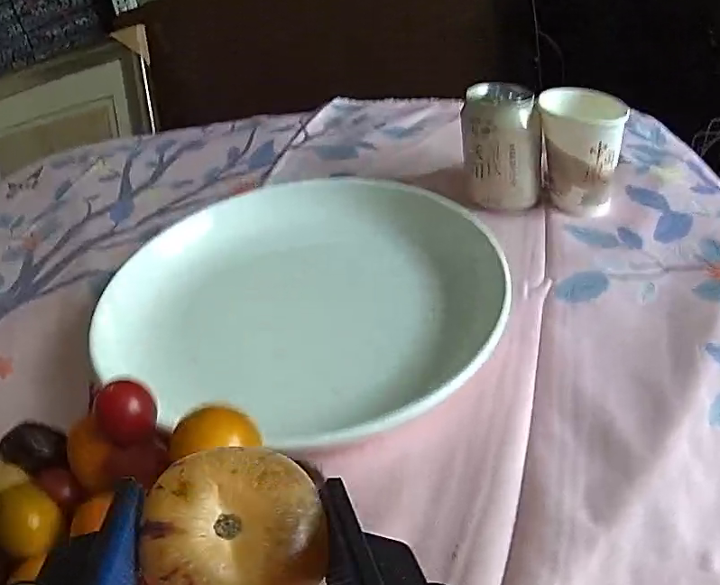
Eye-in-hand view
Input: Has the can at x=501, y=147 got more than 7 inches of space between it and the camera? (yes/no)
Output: Yes
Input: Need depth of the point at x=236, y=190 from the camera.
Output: From the lens, the point at x=236, y=190 is about 52 centimetres away.
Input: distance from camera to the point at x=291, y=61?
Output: In camera coordinates, the point at x=291, y=61 has a depth of 114 centimetres.
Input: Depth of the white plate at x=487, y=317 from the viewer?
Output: The distance from the camera to the white plate at x=487, y=317 is 30 centimetres.
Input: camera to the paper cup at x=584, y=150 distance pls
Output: The distance from the camera to the paper cup at x=584, y=150 is 38 centimetres.
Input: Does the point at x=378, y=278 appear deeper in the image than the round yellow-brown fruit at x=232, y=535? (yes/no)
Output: Yes
